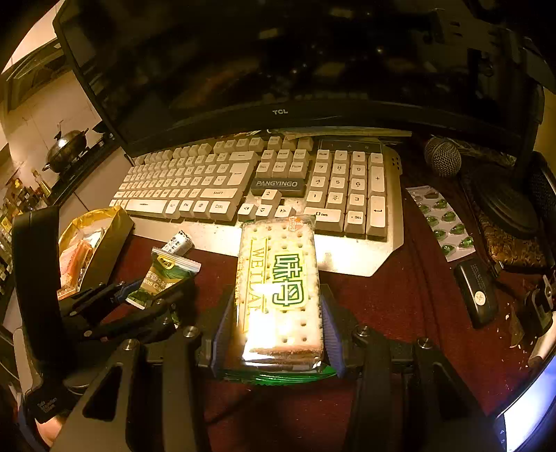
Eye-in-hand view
Which object has the greater depth, the spot at (186,356) or the spot at (231,215)?
Answer: The farther one is the spot at (231,215).
Where along the depth axis is the spot at (235,61), counting from the camera? No need to be exact.
Answer: Roughly 7 inches.
Okay, the spot at (362,87) versus the spot at (249,104): which one's closer to the camera?
Answer: Looks like the spot at (362,87).
If you measured straight from the spot at (362,85) to the spot at (231,215) with a ruler, what would you get? No need to be exact.
Answer: approx 8 inches
Need depth of the spot at (348,67) from the camera. No need to be exact.
Answer: Roughly 7 inches from the viewpoint.
what is distance between the spot at (186,356) and the spot at (362,87)
No need to be exact.
Answer: Straight line: 11 inches.
